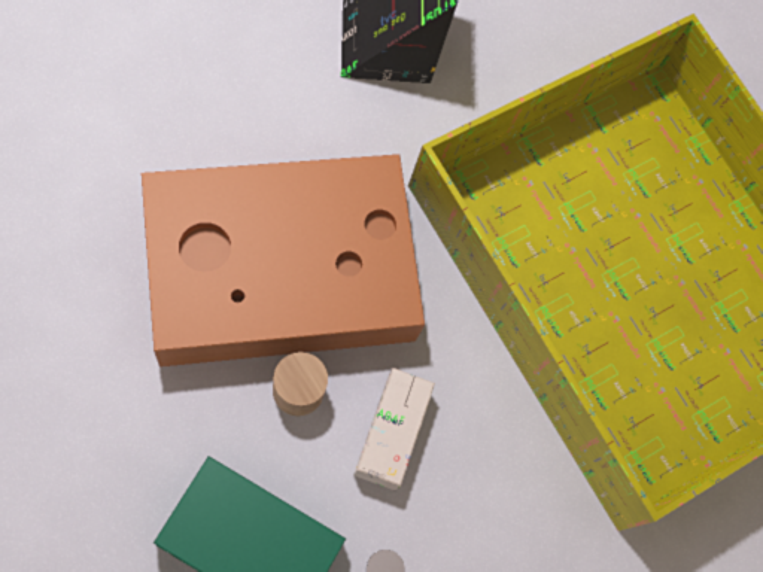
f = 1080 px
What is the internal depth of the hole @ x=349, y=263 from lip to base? About 0.9 centimetres.
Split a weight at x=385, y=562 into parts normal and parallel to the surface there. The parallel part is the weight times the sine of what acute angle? About 0°.
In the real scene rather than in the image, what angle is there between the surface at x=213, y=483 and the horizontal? About 0°.
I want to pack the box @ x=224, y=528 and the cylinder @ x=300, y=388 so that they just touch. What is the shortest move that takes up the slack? About 4.8 centimetres.
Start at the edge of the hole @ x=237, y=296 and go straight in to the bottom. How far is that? About 1.2 centimetres.
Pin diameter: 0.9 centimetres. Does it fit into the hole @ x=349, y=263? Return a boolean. True
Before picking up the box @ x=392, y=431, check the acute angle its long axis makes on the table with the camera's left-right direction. About 71°.
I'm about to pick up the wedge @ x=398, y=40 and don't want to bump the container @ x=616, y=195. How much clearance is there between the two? About 5.7 centimetres.
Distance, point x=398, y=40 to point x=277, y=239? About 15.0 centimetres.
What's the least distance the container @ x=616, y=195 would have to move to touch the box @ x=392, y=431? About 5.8 centimetres.
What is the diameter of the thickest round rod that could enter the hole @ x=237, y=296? About 0.8 centimetres.
